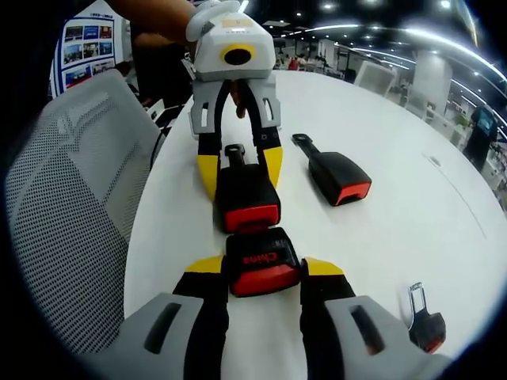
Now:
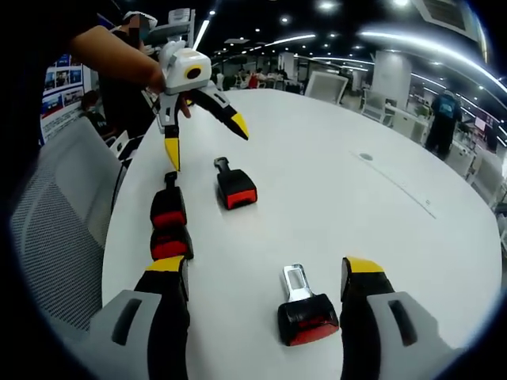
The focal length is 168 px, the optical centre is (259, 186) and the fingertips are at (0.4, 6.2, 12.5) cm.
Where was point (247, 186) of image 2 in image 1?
[361, 177]
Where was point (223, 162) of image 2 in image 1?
[305, 140]
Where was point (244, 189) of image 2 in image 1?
[360, 181]
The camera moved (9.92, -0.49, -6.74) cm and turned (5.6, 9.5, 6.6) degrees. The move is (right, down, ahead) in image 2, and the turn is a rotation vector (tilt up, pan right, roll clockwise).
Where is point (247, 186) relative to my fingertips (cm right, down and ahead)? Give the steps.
Match in image 1: (361, 177)
Lens distortion: too large to triangulate
Depth ≈ 24.1 cm
Right of the camera = (x - centre x) * depth / focal length = (247 - 259) * 24.1 / 168 = -1.7 cm
Down from the camera = (y - centre y) * depth / focal length = (186 - 186) * 24.1 / 168 = 0.0 cm
From the fingertips = (right, down, depth) - fingertips = (-1.7, 0.0, 24.1) - (0.4, 6.2, 12.5) = (-2.1, -6.2, 11.6) cm
If I closed now, would that point be between the fingertips? no
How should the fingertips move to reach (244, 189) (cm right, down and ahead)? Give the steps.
Match in image 1: (360, 181)
Lens distortion: too large to triangulate
Depth ≈ 23.7 cm
Right of the camera = (x - centre x) * depth / focal length = (244 - 259) * 23.7 / 168 = -2.1 cm
Down from the camera = (y - centre y) * depth / focal length = (189 - 186) * 23.7 / 168 = 0.4 cm
From the fingertips = (right, down, depth) - fingertips = (-2.1, 0.4, 23.7) - (0.4, 6.2, 12.5) = (-2.5, -5.8, 11.2) cm
If I closed now, would that point be between the fingertips? no
